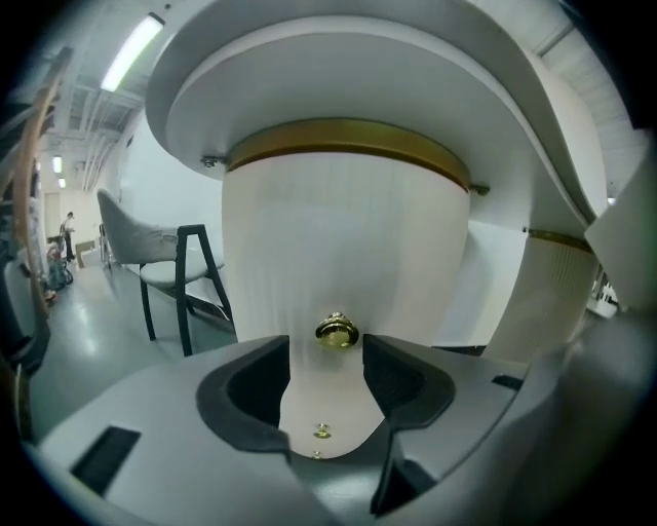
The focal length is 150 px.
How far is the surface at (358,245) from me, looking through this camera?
9.9 cm
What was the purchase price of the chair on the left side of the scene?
The purchase price of the chair cannot be determined from the photo.
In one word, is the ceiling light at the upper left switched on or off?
On
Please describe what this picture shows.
A wide-angle view shows a gripper with dark jaws in front of a white piece of furniture with gold-coloured trim and a round gold-coloured knob, with a chair and a long indoor space with ceiling lights to the left.
